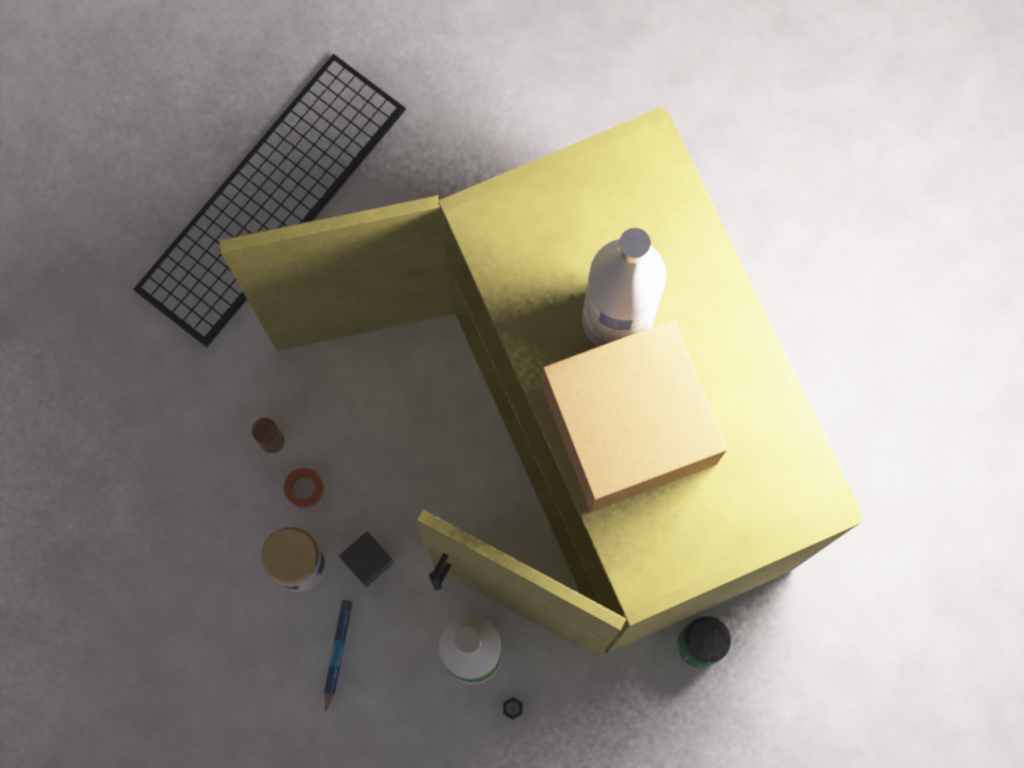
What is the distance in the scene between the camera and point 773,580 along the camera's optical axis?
2479 millimetres

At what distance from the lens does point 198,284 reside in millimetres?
2543

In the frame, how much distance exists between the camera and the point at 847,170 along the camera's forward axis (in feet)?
8.509

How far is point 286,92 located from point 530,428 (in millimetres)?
676

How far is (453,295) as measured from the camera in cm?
243.0

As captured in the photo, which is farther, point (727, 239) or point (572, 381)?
point (727, 239)

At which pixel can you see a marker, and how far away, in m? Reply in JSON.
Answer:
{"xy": [337, 651], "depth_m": 2.446}

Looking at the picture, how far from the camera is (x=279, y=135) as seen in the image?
8.494 feet

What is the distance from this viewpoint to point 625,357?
192.6 cm

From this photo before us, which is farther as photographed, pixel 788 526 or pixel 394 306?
pixel 394 306

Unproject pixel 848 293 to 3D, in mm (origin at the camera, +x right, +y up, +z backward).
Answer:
(462, 124, -2558)

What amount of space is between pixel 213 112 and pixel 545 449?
74.1 centimetres

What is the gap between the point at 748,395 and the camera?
2.017m

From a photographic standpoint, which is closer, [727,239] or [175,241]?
[727,239]

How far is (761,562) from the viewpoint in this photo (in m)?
1.981

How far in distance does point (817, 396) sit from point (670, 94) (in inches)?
18.60

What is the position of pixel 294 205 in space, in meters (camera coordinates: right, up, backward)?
(-0.299, 0.246, -2.566)

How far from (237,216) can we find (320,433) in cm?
32.3
